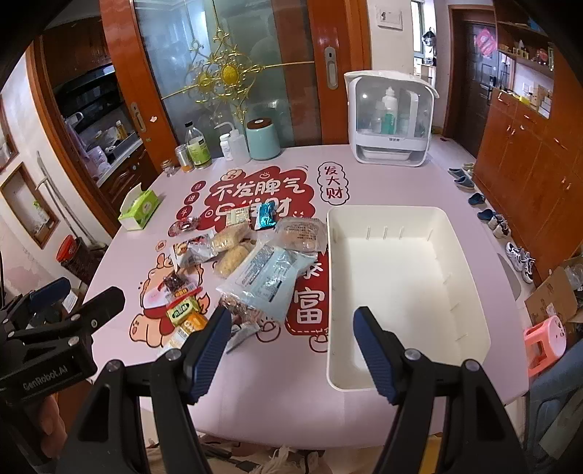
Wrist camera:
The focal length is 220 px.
Given the pink table at <273, 393> and the spot at pixel <473, 211>, the farther one from the lens is the spot at pixel <473, 211>.
The direct distance between the white bin at <470, 291> and the pink table at <273, 393> works out to 35.7cm.
Of the white bin at <470, 291> and the spot at pixel <378, 154>, the one with the larger depth is the spot at pixel <378, 154>.
Depth-wise, the spot at pixel <315, 76> exceeds the spot at pixel <262, 395> by 29.4cm.
The spot at pixel <233, 265> lies at roughly 41.7cm from the camera.
The camera sees the spot at pixel <154, 299> at a depth of 43.2cm.
